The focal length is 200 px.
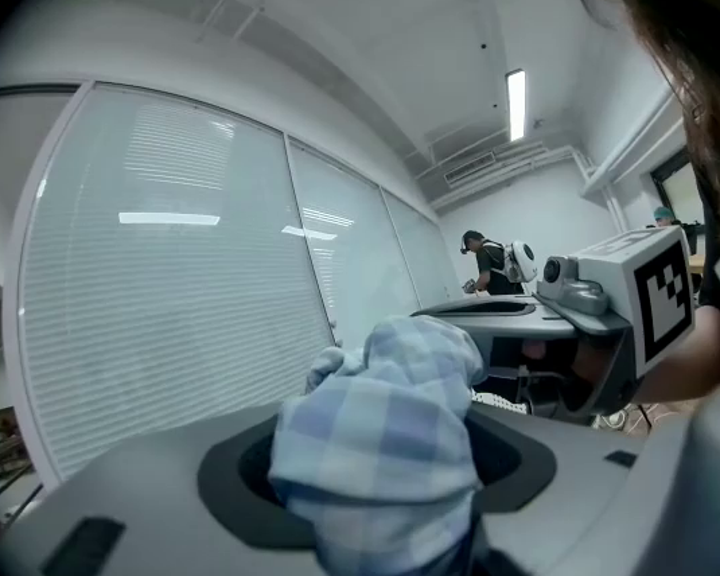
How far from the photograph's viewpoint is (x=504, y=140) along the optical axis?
8.936 feet

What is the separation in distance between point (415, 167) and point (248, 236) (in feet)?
11.523

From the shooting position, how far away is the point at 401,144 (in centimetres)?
282.7

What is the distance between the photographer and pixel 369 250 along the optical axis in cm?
142.5

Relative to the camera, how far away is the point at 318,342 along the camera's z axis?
847mm

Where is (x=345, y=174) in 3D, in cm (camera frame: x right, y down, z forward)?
(-13.0, -91.1, 154.1)

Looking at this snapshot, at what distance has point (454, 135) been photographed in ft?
8.868

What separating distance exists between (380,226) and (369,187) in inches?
17.18

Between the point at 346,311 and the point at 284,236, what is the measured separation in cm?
47.2

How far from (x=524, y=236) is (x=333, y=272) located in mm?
3912

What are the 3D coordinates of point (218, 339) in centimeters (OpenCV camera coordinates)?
(-44.5, 15.3, 56.6)

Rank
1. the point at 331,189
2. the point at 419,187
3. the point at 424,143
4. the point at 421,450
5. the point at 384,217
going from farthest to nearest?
1. the point at 419,187
2. the point at 424,143
3. the point at 384,217
4. the point at 331,189
5. the point at 421,450

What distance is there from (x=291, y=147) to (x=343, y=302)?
3.336 feet

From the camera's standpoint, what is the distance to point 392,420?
6.5 centimetres

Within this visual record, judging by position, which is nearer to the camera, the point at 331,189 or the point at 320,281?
the point at 320,281

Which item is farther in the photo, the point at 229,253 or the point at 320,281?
the point at 320,281

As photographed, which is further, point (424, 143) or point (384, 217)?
point (424, 143)

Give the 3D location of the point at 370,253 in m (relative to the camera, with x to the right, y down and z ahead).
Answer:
(0.074, -0.244, 1.432)

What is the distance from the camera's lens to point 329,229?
3.818 feet

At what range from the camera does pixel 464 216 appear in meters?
3.818

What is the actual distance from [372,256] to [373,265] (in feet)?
0.242

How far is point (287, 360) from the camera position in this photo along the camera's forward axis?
71.5 centimetres

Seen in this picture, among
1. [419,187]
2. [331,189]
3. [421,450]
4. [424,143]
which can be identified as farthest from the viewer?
[419,187]
